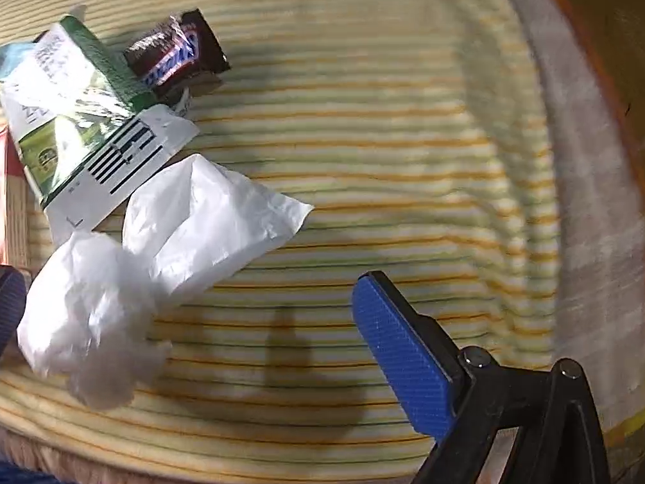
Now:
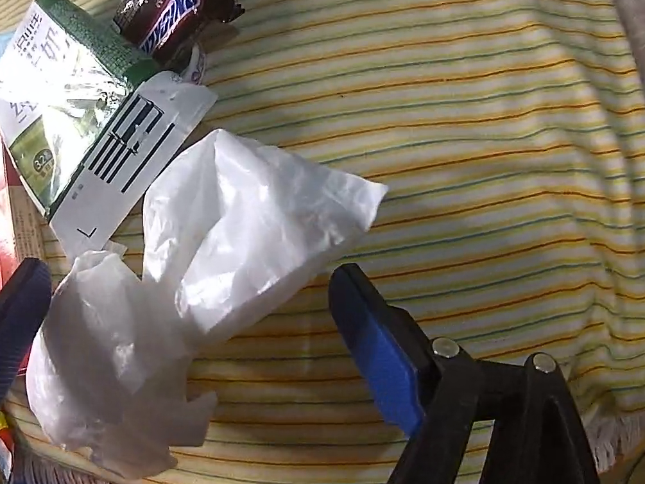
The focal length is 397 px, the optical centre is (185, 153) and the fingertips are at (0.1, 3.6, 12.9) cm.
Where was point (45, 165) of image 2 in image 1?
[49, 162]
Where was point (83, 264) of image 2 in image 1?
[79, 237]
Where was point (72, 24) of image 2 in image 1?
[91, 50]
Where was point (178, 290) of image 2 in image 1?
[152, 261]
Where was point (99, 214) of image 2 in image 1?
[88, 209]
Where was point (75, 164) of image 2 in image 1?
[76, 164]
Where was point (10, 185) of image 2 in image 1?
[8, 174]
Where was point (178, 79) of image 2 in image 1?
[171, 112]
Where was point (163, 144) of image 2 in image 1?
[151, 160]
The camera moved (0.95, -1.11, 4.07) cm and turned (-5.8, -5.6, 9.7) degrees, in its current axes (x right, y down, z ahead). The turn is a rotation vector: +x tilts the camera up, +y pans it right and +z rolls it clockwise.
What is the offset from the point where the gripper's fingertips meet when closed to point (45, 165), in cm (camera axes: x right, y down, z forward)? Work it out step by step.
Same point in image 1: (49, 162)
Lens distortion: small
Without the rotation = (49, 162) rotated by (5.8, 5.6, -9.7) degrees = (91, 141)
Parallax in x = 91 - 45 = 46 px
Pixels from centre = 91 - 185 = -94 px
Depth = (focal length * move right - pixels from centre * move ahead) / parallax = (397 * 0.95 - (-94) * 4.07) / 46 = (377.15 - (-382.58)) / 46 = 759.73 / 46 = 16.5 cm
Right of the camera: about -6.1 cm
Down from the camera: about 0.5 cm
From the fingertips = (right, down, depth) - fingertips = (-6.1, 0.5, 16.5) - (0.1, 3.6, 12.9) = (-6.2, -3.1, 3.6) cm
Between the fingers? no
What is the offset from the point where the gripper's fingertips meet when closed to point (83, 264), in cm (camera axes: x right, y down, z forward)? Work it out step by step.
Same point in image 1: (79, 237)
Lens distortion: small
Without the rotation = (79, 237) rotated by (5.8, 5.6, -9.7) degrees = (133, 207)
Parallax in y = 207 - 264 = -57 px
Pixels from centre = 207 - 153 = 54 px
Depth = (focal length * move down - pixels from centre * move ahead) / parallax = (397 * (-1.11) - 54 * 4.07) / (-57) = (-440.67 - 219.78) / (-57) = -660.45 / (-57) = 11.6 cm
Right of the camera: about -3.2 cm
Down from the camera: about 3.4 cm
From the fingertips = (right, down, depth) - fingertips = (-3.2, 3.4, 11.6) - (0.1, 3.6, 12.9) = (-3.3, -0.2, -1.3) cm
Between the fingers? maybe
